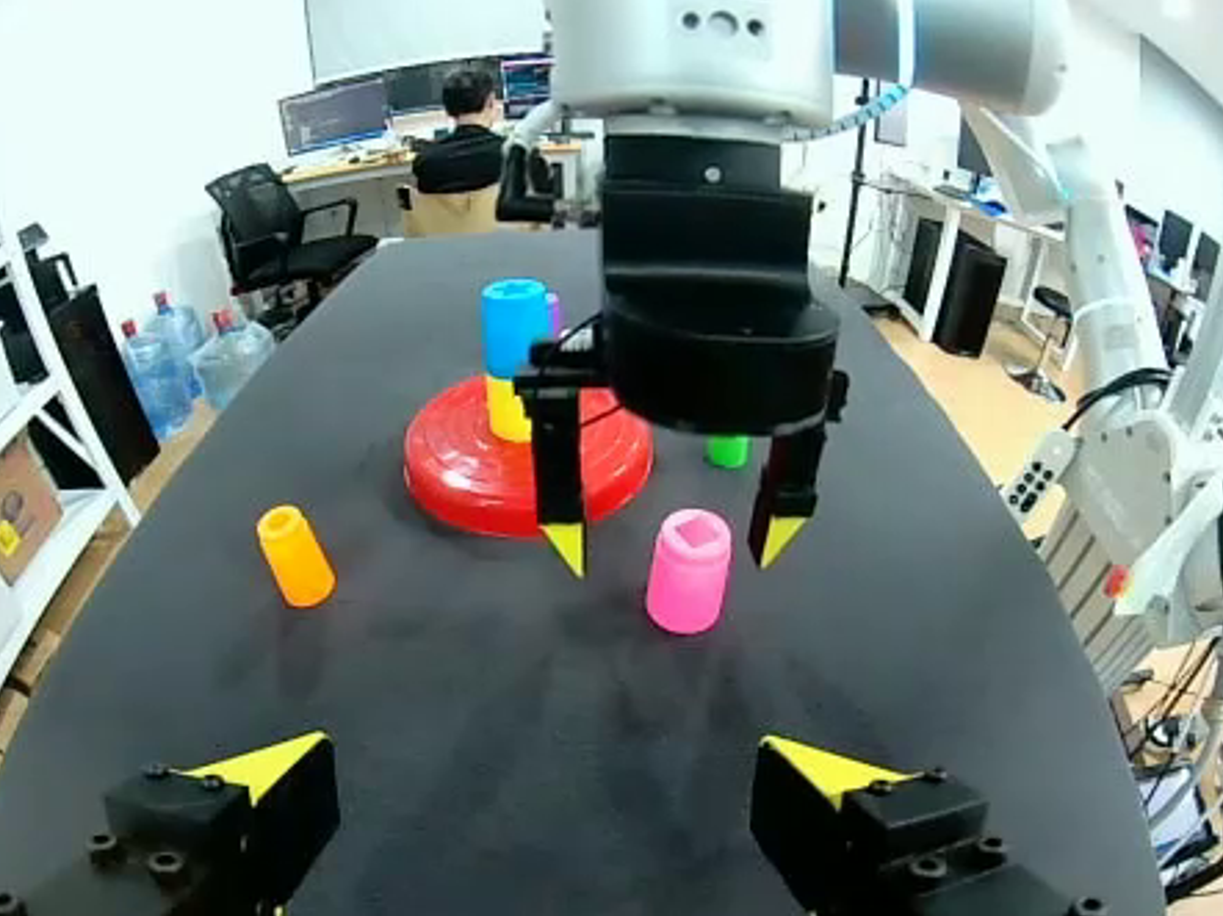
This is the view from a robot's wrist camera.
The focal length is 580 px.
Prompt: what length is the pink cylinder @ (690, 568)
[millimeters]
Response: 63

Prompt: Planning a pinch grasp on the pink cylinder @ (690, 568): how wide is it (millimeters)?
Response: 35

